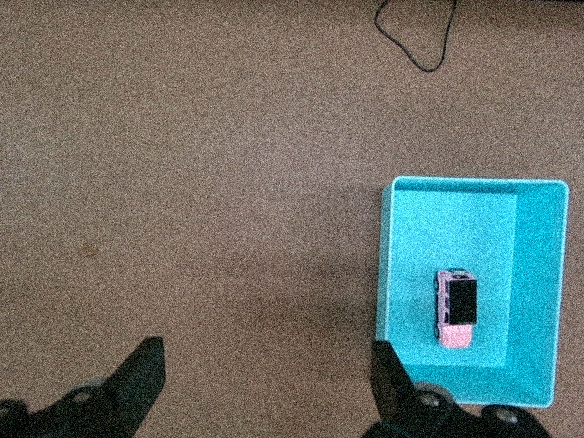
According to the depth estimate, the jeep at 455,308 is 0.536 m from the camera.
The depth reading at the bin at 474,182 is 0.473 m.
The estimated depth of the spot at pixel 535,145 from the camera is 0.570 m.
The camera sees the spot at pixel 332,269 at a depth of 0.590 m.
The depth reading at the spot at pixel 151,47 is 0.580 m.
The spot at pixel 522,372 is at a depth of 0.549 m.
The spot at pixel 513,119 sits 0.569 m from the camera.
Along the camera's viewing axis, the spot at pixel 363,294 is 0.591 m out.
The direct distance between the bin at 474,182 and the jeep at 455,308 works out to 0.197 m.
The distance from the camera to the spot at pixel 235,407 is 0.607 m.
